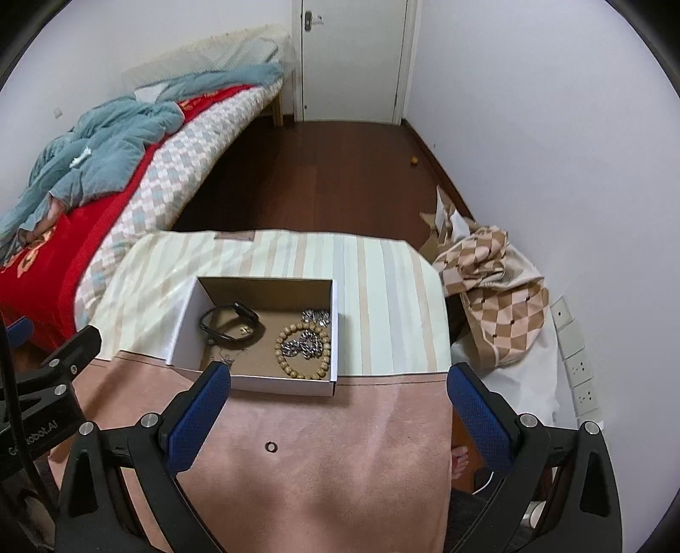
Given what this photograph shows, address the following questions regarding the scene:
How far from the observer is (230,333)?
322mm

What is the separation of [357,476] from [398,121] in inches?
95.74

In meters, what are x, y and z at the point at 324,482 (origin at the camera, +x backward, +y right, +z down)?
(-0.226, -0.015, 0.207)

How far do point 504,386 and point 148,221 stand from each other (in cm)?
95.6

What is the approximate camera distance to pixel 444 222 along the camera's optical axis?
2.632 ft

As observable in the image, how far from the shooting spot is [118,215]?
0.423 meters

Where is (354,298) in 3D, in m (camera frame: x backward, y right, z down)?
(-0.364, 0.023, 0.013)

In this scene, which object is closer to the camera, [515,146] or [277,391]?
[277,391]

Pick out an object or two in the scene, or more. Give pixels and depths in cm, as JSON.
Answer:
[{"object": "box", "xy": [298, 385], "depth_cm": 24.4}]

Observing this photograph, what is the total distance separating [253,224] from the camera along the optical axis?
3.604ft

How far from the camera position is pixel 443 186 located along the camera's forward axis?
1346 millimetres

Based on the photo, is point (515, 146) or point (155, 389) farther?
point (515, 146)

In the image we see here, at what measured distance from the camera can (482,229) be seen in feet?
2.580

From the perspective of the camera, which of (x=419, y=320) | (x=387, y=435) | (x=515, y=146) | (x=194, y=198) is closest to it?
(x=387, y=435)

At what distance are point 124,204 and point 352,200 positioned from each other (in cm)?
99.6

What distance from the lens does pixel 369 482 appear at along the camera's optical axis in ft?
0.742

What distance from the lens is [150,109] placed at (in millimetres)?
615

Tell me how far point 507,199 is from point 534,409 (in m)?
0.741
